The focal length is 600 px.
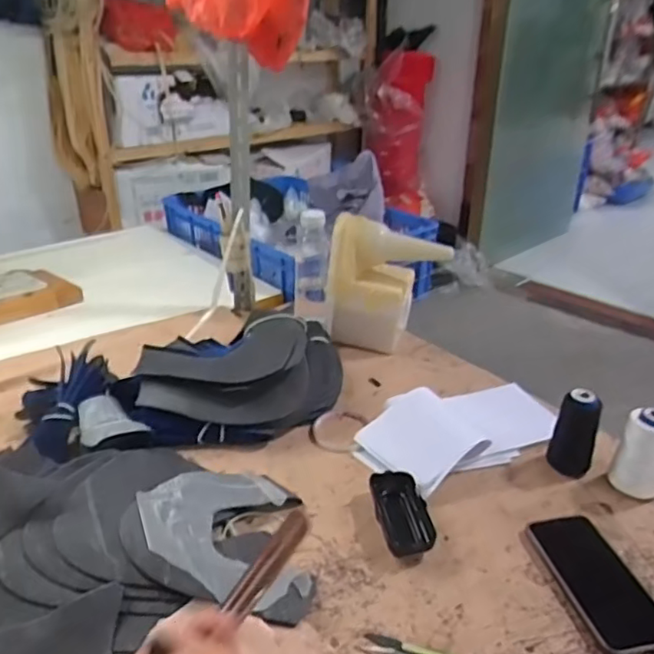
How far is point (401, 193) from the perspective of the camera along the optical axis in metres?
2.868

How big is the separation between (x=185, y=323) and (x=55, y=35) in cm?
148.5

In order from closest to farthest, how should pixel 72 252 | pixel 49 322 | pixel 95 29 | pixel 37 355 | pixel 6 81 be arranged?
pixel 37 355
pixel 49 322
pixel 72 252
pixel 95 29
pixel 6 81

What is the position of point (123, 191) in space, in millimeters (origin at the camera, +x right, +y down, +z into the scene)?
(-774, -517, 2292)

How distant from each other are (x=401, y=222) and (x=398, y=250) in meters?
0.475

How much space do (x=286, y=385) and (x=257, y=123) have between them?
2014mm

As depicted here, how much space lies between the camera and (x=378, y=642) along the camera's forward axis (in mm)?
527

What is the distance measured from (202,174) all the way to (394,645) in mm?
2088

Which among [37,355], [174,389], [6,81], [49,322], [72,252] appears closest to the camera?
[174,389]

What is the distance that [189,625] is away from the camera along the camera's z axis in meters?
0.394

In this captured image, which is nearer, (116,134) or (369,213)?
(369,213)

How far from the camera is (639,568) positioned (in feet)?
2.022

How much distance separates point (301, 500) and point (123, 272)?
2.258 feet

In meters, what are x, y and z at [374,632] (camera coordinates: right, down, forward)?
(0.043, 0.273, 0.537)

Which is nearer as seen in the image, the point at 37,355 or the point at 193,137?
the point at 37,355

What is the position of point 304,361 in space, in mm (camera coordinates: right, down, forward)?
(-30, 45, 795)

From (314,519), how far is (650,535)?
366mm

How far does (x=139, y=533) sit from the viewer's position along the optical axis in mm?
562

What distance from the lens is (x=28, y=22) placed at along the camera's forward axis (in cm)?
196.8

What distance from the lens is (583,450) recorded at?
2.361ft

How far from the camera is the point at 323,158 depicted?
276.8cm

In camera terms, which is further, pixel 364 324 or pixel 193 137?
pixel 193 137

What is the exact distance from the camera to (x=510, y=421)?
80.4cm
